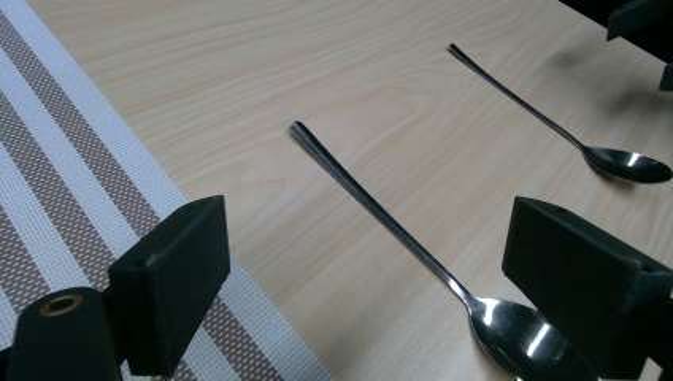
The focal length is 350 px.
the surface at column 151, row 80 vs the surface at column 83, row 172 farther:
surface at column 151, row 80
the surface at column 408, row 72 depth estimate (centimeters):
26
the surface at column 108, row 130 distance from viewpoint (centimeters):
17
the surface at column 29, row 159-the surface at column 113, row 35 closer to camera:
surface at column 29, row 159
the surface at column 527, row 216 distance from lens (centimeters):
9
